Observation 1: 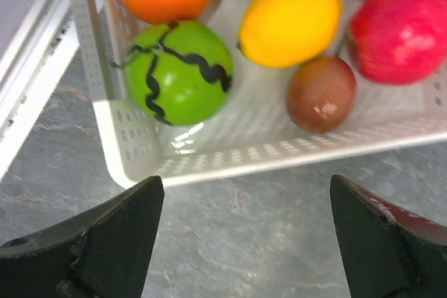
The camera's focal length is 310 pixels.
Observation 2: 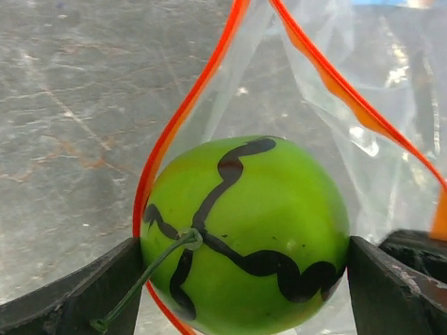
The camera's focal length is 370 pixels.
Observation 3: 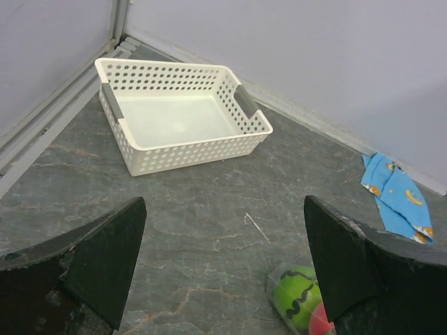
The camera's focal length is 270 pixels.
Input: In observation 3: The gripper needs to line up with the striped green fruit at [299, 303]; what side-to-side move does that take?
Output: Roughly 99 mm right for the striped green fruit at [299, 303].
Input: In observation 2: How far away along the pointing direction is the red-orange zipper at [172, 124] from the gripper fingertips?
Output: 150 mm along the approach axis.
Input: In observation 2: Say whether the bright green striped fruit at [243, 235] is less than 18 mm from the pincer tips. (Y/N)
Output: N
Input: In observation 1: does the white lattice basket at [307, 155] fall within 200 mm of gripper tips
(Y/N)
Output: Y
